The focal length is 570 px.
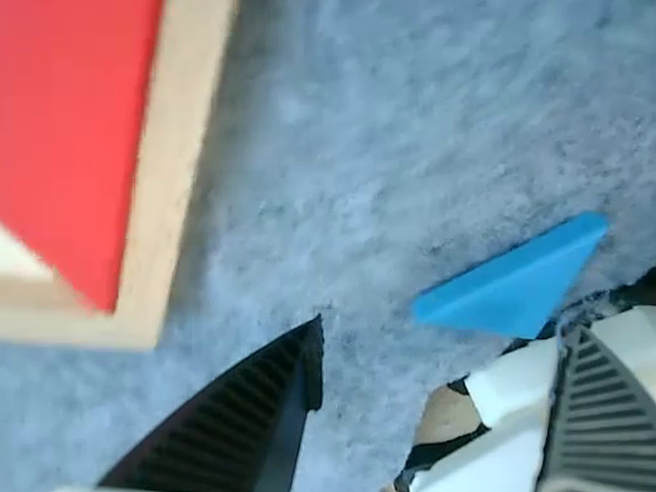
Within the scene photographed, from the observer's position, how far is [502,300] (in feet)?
0.441

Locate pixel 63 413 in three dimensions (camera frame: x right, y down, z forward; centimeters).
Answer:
(-6.5, 4.1, 14.5)

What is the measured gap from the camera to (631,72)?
10.5 centimetres

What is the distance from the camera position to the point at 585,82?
0.105 meters

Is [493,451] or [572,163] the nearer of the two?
[572,163]

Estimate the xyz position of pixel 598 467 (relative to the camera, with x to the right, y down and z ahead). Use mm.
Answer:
(37, 31, 78)

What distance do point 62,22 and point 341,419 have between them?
12.4 centimetres

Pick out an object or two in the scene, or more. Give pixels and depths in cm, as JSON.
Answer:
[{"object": "carpet", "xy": [457, 87], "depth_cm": 10.2}, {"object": "blue triangle", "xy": [519, 283], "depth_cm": 13.1}]

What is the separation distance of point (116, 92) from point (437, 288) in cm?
8.2

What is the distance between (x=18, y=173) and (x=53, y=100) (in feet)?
0.048

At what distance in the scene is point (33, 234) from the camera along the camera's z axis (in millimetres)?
99

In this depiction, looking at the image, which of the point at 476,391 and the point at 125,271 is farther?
the point at 476,391

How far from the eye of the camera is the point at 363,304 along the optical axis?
0.444 feet

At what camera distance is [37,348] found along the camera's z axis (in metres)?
0.130

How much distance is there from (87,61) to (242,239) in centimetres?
4.6

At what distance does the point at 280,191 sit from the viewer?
0.366 feet

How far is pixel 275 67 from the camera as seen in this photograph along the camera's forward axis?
96mm

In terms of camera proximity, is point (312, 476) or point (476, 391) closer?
point (476, 391)
